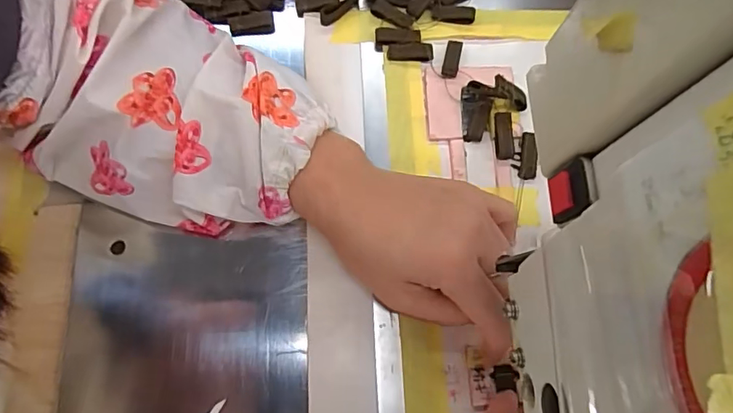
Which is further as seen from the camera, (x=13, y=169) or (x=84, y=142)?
(x=13, y=169)

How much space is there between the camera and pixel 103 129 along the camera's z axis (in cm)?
24.5

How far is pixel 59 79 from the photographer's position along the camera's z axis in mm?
249

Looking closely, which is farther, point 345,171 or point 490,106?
point 490,106

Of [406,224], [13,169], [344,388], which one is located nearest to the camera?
[406,224]

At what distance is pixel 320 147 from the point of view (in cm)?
25.8

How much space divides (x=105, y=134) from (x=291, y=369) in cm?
15.6

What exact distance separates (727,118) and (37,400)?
32.6 centimetres

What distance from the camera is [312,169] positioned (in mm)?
251

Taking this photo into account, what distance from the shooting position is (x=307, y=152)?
25.0 cm

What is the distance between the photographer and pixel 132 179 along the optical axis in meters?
0.256

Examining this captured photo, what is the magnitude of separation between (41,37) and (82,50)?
0.068 ft

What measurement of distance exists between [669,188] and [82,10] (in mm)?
255

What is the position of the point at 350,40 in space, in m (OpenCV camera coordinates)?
(-0.010, -0.110, 0.328)

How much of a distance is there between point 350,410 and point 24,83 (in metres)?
0.228

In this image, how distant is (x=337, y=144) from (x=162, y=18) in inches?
4.33

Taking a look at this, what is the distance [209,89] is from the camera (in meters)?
0.243

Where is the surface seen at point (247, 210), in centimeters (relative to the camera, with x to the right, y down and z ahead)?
(-6.4, 0.2, 26.5)

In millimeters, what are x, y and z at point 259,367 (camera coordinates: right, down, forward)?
(-58, 88, 269)

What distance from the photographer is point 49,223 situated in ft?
0.976

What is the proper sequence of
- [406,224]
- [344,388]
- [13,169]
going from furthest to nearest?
[13,169] → [344,388] → [406,224]

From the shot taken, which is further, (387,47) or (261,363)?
(387,47)

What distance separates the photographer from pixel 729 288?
0.259 feet
